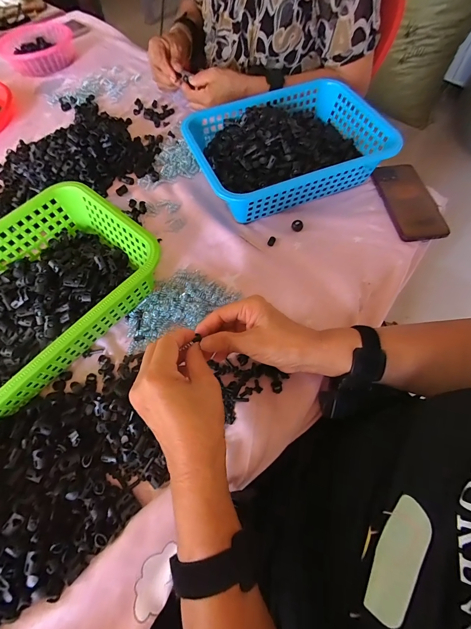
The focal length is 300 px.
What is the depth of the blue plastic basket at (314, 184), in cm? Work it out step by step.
Edge pixels: (204, 176), (383, 116)
Physical size across the view ≈ 31.2 cm
Apparent size = sqrt((383 - 204)^2 + (176 - 116)^2) = 189 px
Distance = focal length * physical size / apparent size = 300 * 31.2 / 189 = 49.5 cm
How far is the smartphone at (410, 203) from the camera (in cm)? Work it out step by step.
Edge pixels: (391, 165), (428, 240)
Physical size across the view ≈ 13.8 cm
Apparent size = sqrt((428 - 391)^2 + (240 - 165)^2) = 84 px
Distance = focal length * physical size / apparent size = 300 * 13.8 / 84 = 49.3 cm
